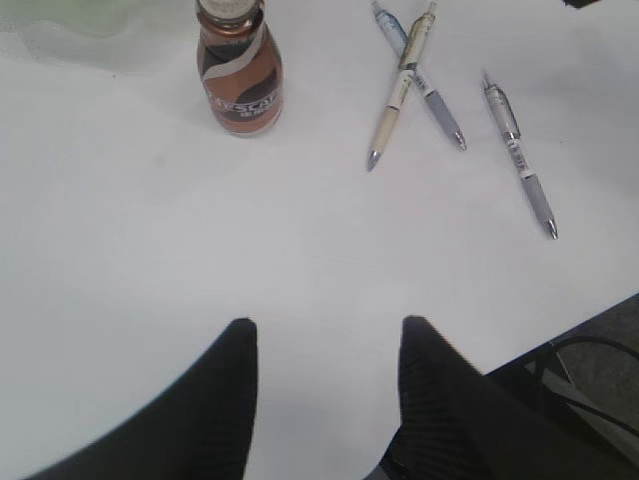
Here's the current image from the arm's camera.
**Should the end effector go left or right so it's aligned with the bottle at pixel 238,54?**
left

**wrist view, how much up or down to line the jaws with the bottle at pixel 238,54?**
61 millimetres up

